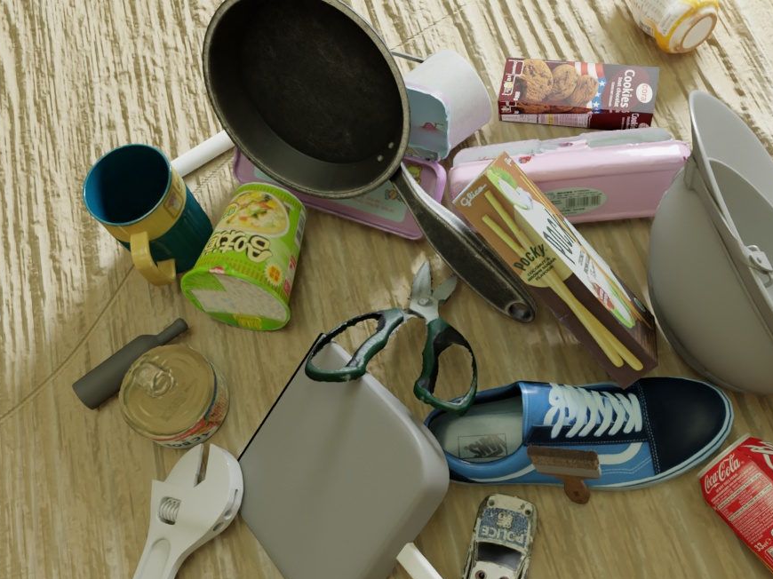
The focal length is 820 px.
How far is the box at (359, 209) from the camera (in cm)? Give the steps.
Opposite edges: (231, 170), (420, 231)
Actual size ~ 18.1 cm
Size in pixels = sqrt((420 - 231)**2 + (231 - 170)**2) = 199 px
Distance from the camera = focal length * actual size / size in pixels = 820 * 18.1 / 199 = 74.6 cm
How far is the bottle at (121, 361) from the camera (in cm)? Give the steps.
Opposite edges: (79, 400), (185, 322)
Actual size ~ 12.0 cm
Size in pixels = sqrt((185 - 79)**2 + (400 - 322)**2) = 132 px
Distance from the camera = focal length * actual size / size in pixels = 820 * 12.0 / 132 = 74.5 cm
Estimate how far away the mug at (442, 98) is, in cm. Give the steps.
Opposite edges: (445, 49), (445, 158)
Actual size ~ 10.2 cm
Size in pixels = 158 - 49 = 109 px
Distance from the camera = focal length * actual size / size in pixels = 820 * 10.2 / 109 = 76.7 cm
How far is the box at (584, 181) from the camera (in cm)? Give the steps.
Opposite edges: (447, 187), (683, 165)
Actual size ~ 21.0 cm
Size in pixels = sqrt((683 - 447)**2 + (187 - 165)**2) = 237 px
Distance from the camera = focal length * actual size / size in pixels = 820 * 21.0 / 237 = 72.7 cm
